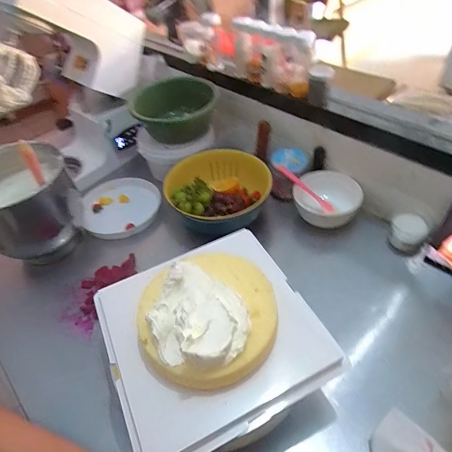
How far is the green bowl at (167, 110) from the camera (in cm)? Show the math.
Endpoints: (128, 107), (214, 107)
Actual size ≈ 22.7 cm
Apparent size = 214 − 128 = 86 px
Focal length ≈ 350 px
Distance = focal length × actual size / apparent size = 350 × 22.7 / 86 = 92.4 cm
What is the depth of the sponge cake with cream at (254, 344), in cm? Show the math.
Endpoints: (136, 321), (278, 321)
Actual size ≈ 18.9 cm
Apparent size = 278 − 136 = 142 px
Distance = focal length × actual size / apparent size = 350 × 18.9 / 142 = 46.6 cm
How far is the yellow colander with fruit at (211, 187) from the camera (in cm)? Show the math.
Endpoints: (162, 190), (271, 190)
Actual size ≈ 25.6 cm
Apparent size = 271 − 162 = 109 px
Distance = focal length × actual size / apparent size = 350 × 25.6 / 109 = 82.2 cm
